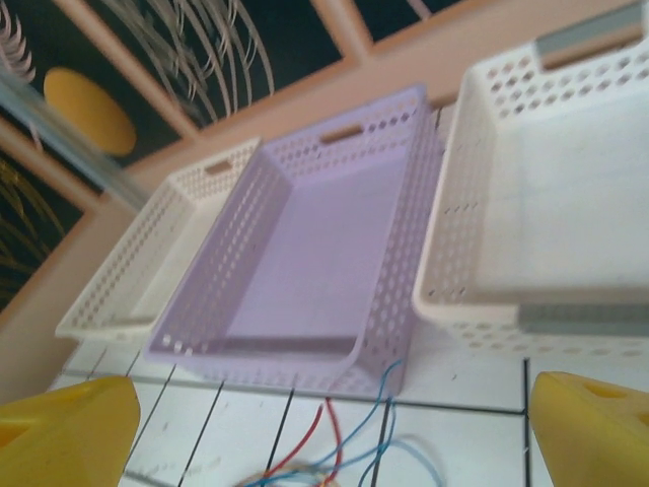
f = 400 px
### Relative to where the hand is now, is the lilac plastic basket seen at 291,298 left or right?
For the lilac plastic basket seen at 291,298, it's left.

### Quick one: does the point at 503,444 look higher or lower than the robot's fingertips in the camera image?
The point at 503,444 is lower in the camera image.

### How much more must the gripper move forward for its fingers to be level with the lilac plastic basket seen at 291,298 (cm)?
Around 31.1 centimeters to go.

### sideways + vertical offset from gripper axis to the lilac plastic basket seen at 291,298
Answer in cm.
To center the lilac plastic basket seen at 291,298 on the tool axis, the gripper moves 4.0 centimeters left and 18.1 centimeters down.

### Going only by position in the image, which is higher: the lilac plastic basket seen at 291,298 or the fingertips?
The lilac plastic basket seen at 291,298 is higher in the image.

